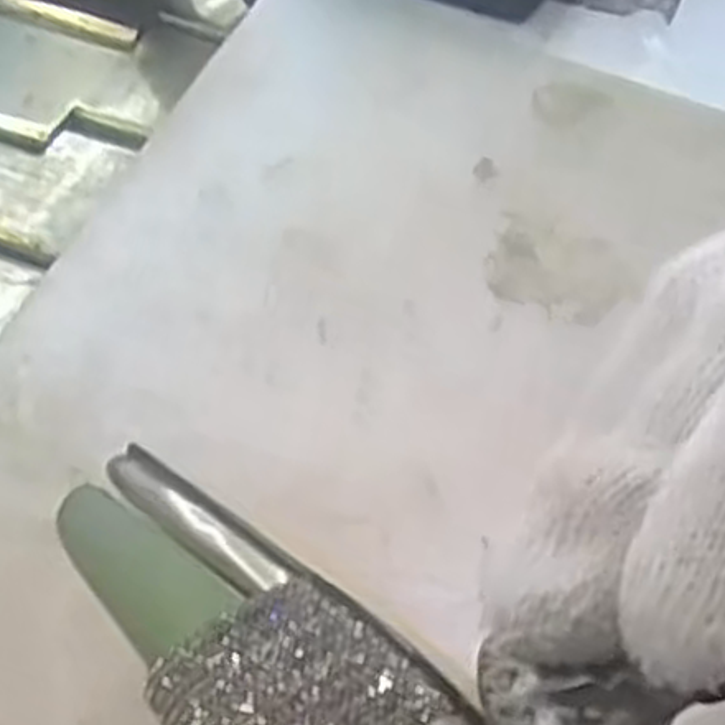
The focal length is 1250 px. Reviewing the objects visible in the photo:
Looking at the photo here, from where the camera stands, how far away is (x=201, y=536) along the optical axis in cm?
19.9

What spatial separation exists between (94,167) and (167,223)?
10.9 centimetres

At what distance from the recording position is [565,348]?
1.039ft

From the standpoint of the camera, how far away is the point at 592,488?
161 millimetres

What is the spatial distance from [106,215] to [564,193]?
0.128 m

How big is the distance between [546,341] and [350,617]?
15.1cm

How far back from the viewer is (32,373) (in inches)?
12.26

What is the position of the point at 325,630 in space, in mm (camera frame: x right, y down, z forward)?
(-5, 40, 182)

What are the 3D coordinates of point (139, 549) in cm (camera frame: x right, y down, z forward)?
(-3.7, 3.1, 20.2)

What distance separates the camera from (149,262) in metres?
0.334

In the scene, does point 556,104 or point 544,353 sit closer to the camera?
point 544,353

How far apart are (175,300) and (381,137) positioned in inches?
3.34

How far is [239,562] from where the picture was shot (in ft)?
0.636

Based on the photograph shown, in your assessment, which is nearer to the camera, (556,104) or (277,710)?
(277,710)

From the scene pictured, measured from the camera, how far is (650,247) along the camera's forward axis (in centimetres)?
33.9

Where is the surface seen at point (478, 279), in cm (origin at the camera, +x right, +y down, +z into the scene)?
(3.1, -2.2, 33.5)

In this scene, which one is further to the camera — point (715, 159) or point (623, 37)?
point (623, 37)

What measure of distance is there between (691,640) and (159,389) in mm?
190

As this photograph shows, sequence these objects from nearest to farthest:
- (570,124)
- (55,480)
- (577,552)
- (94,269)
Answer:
(577,552), (55,480), (94,269), (570,124)

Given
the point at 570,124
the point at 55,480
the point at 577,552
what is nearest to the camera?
the point at 577,552

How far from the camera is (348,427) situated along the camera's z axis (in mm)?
303

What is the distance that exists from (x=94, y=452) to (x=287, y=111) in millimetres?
132

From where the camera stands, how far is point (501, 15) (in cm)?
40.0
